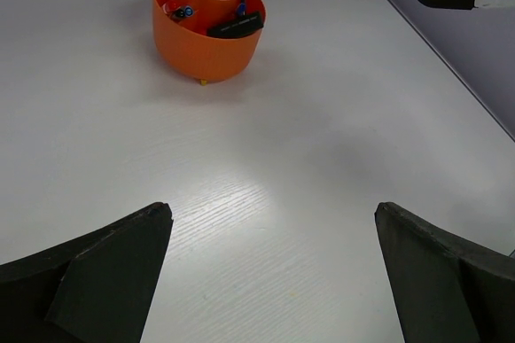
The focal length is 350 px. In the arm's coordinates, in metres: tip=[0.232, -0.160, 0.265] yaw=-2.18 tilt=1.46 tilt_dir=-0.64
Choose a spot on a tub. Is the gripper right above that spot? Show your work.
Tub: pixel (199, 46)
Spot straight below the gripper: (203, 312)
Offset right in the image ≈ -0.051 m
Offset up in the image ≈ 0.295 m
Image right, in the arm's axes = (cos(yaw), sin(yaw)) = (cos(-2.18), sin(-2.18)) = (-0.572, -0.820)
Image up, in the arm's axes = (-sin(yaw), cos(yaw)) = (0.820, -0.572)
Move = offset right × image right + offset up × image up = -0.051 × (-0.572, -0.820) + 0.295 × (0.820, -0.572) = (0.271, -0.127) m
New position = tip + move = (0.232, -0.160) + (0.271, -0.127) = (0.503, -0.287) m
Length of the move = √(0.271² + (-0.127)²) = 0.299 m
Lined up (within 0.02 m)? 0.299 ≥ 0.02, so no
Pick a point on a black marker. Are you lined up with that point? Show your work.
Black marker: pixel (235, 24)
Spot straight below the gripper: (203, 312)
Offset right in the image ≈ -0.014 m, after correcting for the viewing angle (in raw pixels, the point is right of the landing spot)
Offset up in the image ≈ 0.316 m
Image right, in the arm's axes = (cos(yaw), sin(yaw)) = (cos(-2.18), sin(-2.18)) = (-0.572, -0.820)
Image up, in the arm's axes = (-sin(yaw), cos(yaw)) = (0.820, -0.572)
Move = offset right × image right + offset up × image up = -0.014 × (-0.572, -0.820) + 0.316 × (0.820, -0.572) = (0.267, -0.169) m
New position = tip + move = (0.232, -0.160) + (0.267, -0.169) = (0.499, -0.329) m
Length of the move = √(0.267² + (-0.169)²) = 0.316 m
Lined up (within 0.02 m)? 0.316 ≥ 0.02, so no
